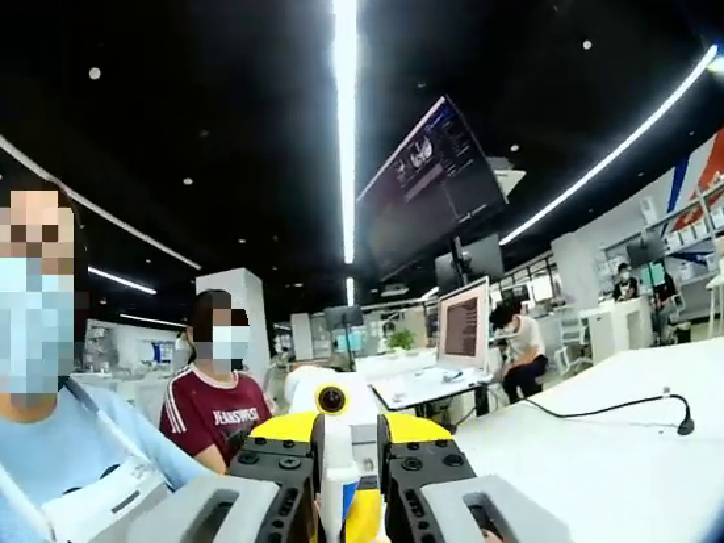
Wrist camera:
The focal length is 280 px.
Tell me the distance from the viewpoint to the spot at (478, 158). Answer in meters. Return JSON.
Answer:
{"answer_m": 0.59}
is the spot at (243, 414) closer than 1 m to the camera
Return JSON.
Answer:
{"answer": true}
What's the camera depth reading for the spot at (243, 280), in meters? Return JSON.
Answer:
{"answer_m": 4.43}
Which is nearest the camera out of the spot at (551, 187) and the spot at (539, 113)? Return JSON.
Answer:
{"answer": "spot at (539, 113)"}
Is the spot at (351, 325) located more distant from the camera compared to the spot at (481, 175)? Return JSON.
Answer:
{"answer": true}
